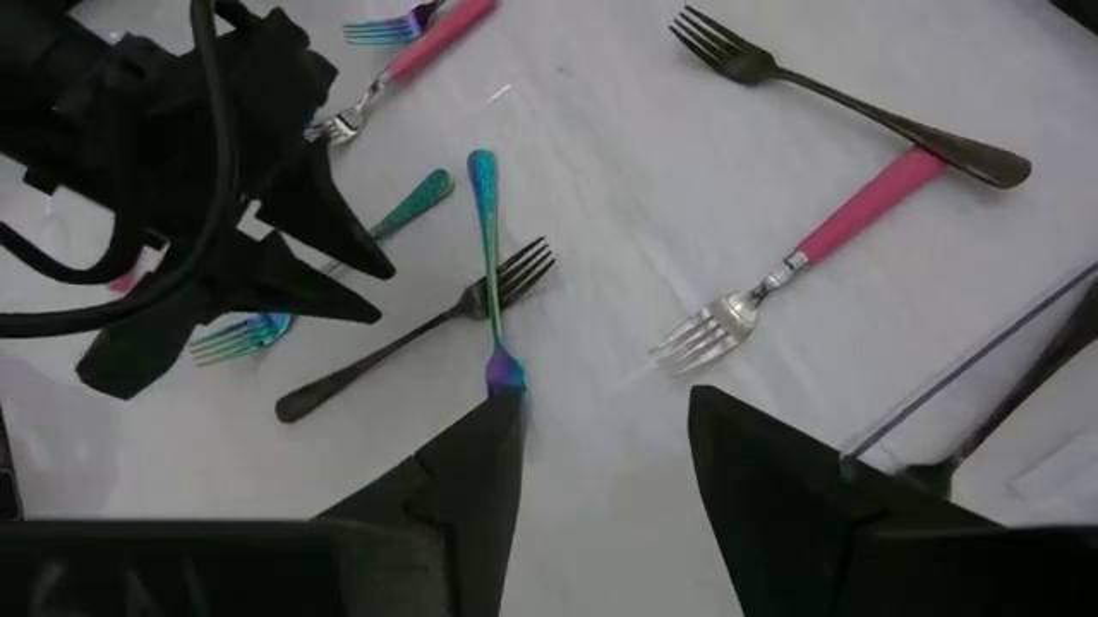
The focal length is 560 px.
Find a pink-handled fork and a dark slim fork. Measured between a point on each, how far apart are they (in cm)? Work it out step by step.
Pink-handled fork: at (717, 326), depth ≈ 29.9 cm
Dark slim fork: at (742, 60), depth ≈ 33.3 cm
Difference in the image plane ≈ 16.2 cm
Depth difference = 33.3 - 29.9 = 3.4 cm
Distance = √(difference in the image plane² + depth difference²) = √(16.2² + 3.4²) = 16.6 cm
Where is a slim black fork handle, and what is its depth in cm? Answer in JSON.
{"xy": [299, 403], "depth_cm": 35.6}
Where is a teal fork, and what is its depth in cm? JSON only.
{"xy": [246, 336], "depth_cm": 37.6}
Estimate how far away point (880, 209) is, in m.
0.29
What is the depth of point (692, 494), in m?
0.29
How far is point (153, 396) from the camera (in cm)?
39.2
